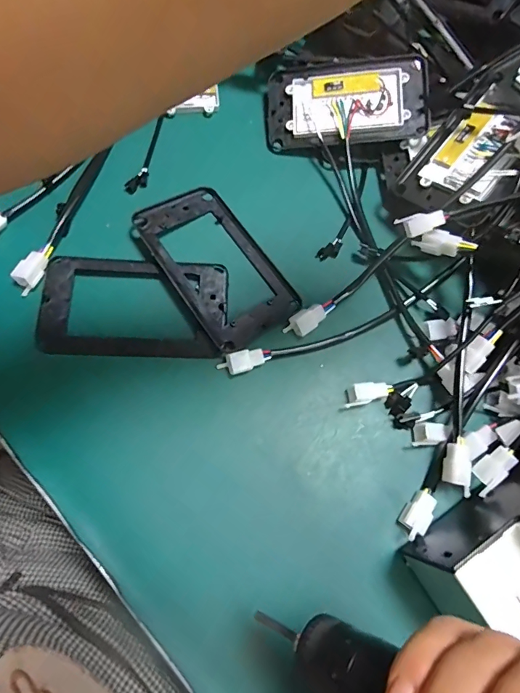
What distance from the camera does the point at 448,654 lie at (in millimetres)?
154

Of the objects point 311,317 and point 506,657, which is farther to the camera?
point 311,317

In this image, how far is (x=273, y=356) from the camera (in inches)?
13.74

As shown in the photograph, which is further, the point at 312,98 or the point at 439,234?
the point at 312,98

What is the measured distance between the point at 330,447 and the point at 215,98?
376 mm

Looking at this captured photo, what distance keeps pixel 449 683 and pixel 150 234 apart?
1.164 feet

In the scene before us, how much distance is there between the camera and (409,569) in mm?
307

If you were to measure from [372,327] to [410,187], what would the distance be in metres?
0.138

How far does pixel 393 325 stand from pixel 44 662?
33.9cm

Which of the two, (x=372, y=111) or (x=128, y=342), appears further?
(x=372, y=111)

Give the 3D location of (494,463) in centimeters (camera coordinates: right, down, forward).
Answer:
(17.3, 8.6, 30.3)

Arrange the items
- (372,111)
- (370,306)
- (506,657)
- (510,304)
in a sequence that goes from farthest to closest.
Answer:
1. (372,111)
2. (370,306)
3. (510,304)
4. (506,657)

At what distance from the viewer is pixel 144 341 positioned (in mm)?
349

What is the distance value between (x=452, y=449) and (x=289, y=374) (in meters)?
0.138

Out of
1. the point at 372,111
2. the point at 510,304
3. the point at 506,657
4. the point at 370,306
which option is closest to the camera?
the point at 506,657

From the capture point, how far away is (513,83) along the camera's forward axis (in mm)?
362

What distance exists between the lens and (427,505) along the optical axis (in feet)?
1.027

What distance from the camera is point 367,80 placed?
0.415 meters

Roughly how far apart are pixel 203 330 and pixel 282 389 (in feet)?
0.273

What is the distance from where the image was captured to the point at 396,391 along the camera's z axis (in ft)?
1.125

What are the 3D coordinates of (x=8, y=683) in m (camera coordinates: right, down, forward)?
(-0.122, 0.163, 0.200)

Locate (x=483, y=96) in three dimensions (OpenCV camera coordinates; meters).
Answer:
(0.205, -0.229, 0.378)

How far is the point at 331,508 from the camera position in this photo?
1.047 feet
